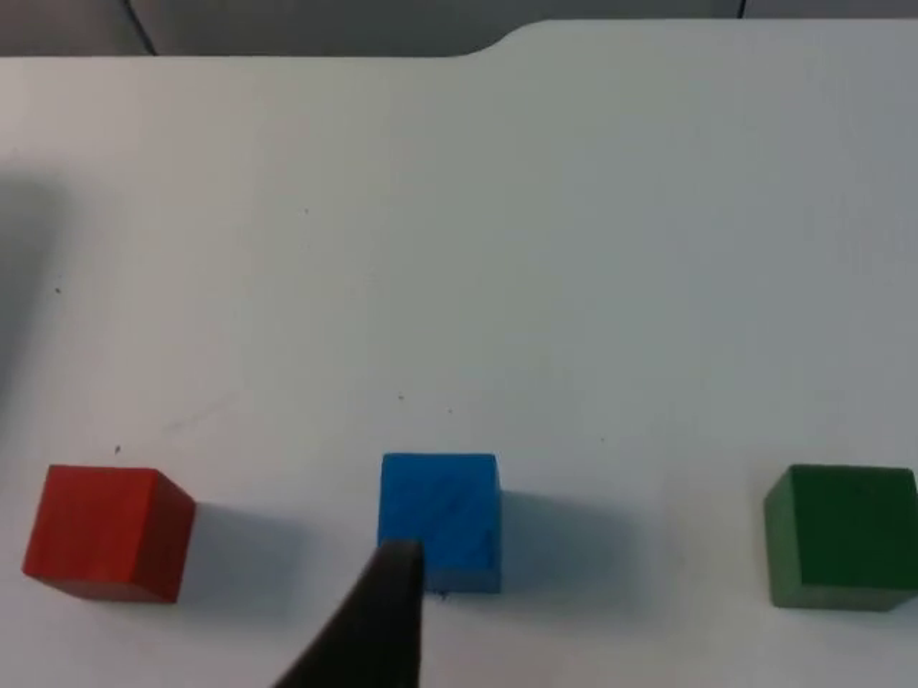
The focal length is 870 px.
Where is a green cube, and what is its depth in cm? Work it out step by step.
Location: (842, 535)
Edges: (840, 466), (840, 609)
Apparent span = 609 − 466 = 143 px
Real span ≈ 6.2 cm
Distance from the camera = focal length × real span / apparent span = 870 × 6.2 / 143 = 37.7 cm
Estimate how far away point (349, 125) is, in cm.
53.2
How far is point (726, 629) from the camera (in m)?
0.384
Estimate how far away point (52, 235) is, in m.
0.515
